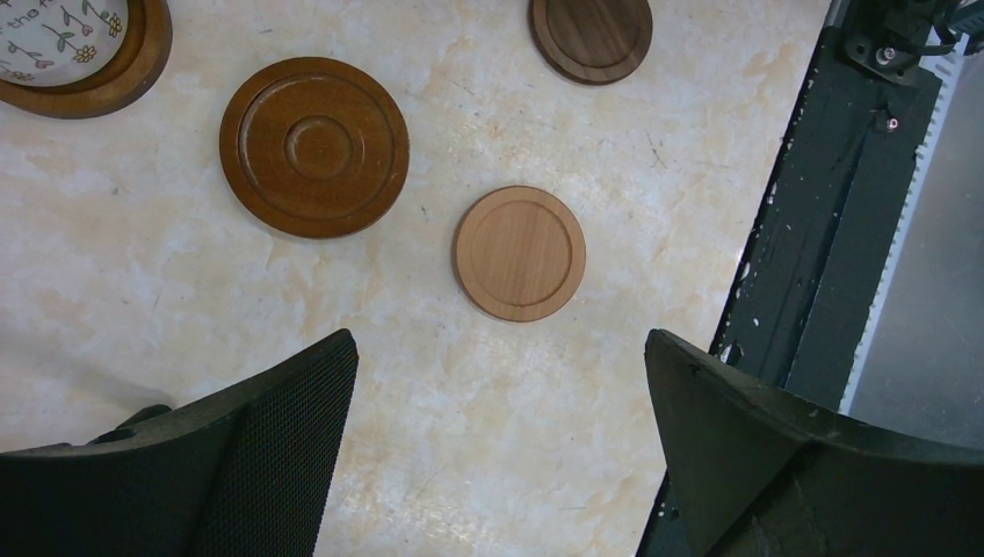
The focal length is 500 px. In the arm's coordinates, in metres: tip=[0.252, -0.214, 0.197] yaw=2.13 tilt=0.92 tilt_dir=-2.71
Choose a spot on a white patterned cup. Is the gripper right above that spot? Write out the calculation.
White patterned cup: at (63, 35)
Going straight down, the gripper lands at: (451, 319)
Gap right in the picture ≈ -0.193 m
Gap up in the picture ≈ 0.137 m
Picture right, in the arm's axes = (cos(yaw), sin(yaw)) = (cos(2.13), sin(2.13)) = (-0.531, 0.848)
Picture up, in the arm's axes = (-sin(yaw), cos(yaw)) = (-0.848, -0.531)
Move = gap right × picture right + gap up × picture up = -0.193 × (-0.531, 0.848) + 0.137 × (-0.848, -0.531) = (-0.014, -0.236) m
Goal = tip + move = (0.252, -0.214) + (-0.014, -0.236) = (0.238, -0.450) m
Length of the move = √((-0.014)² + (-0.236)²) = 0.236 m
Lined up (within 0.02 m)? 0.236 ≥ 0.02, so no
